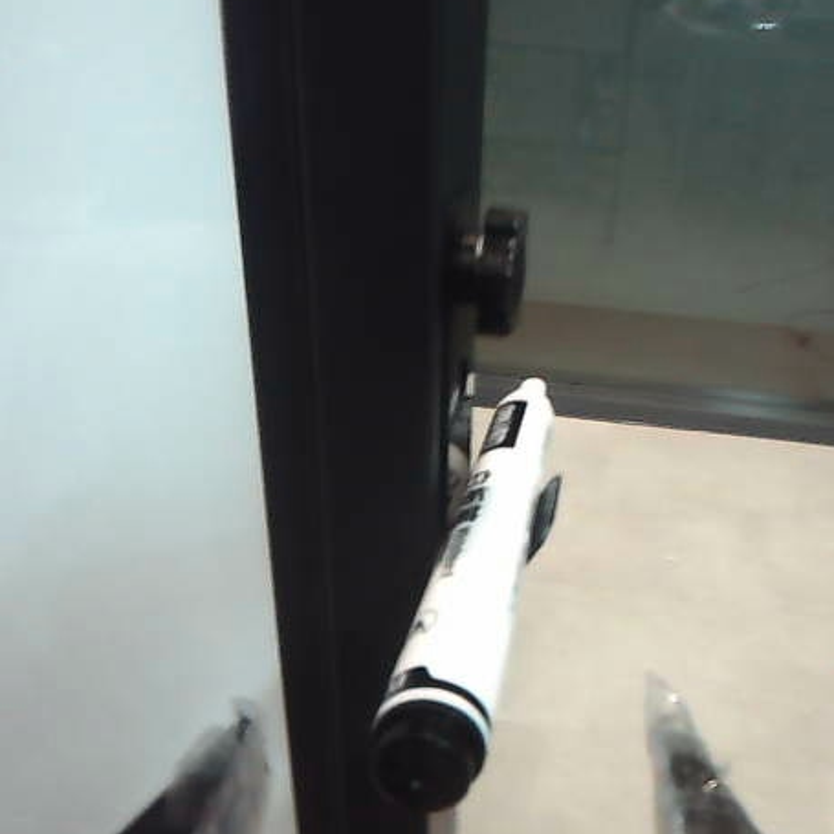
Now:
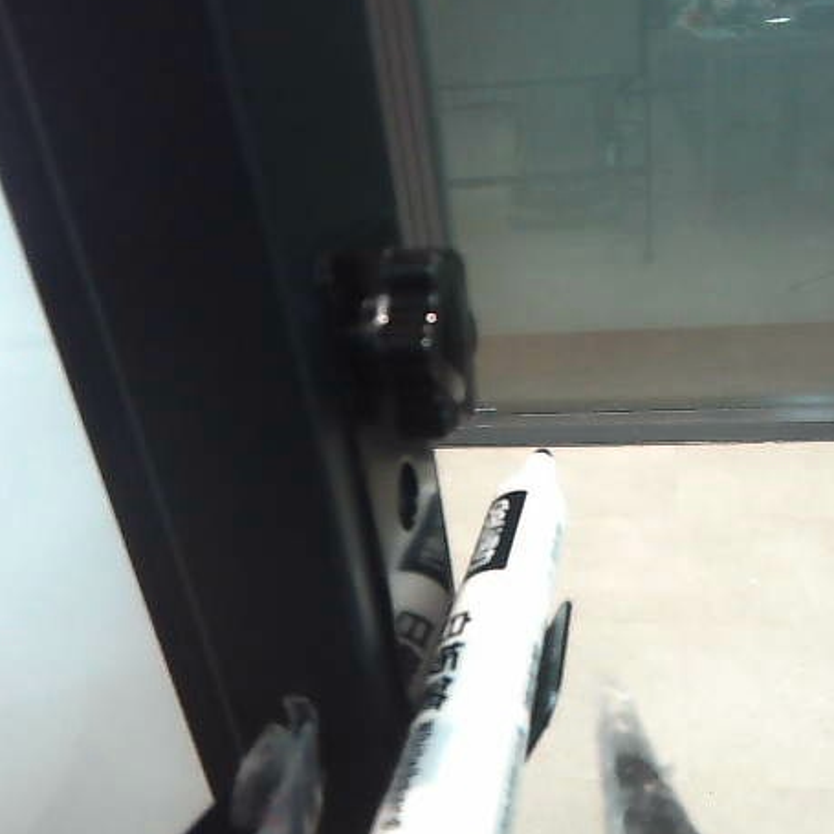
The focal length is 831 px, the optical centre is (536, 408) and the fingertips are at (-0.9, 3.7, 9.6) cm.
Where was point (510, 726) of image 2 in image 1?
[517, 542]
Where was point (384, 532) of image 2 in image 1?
[452, 394]
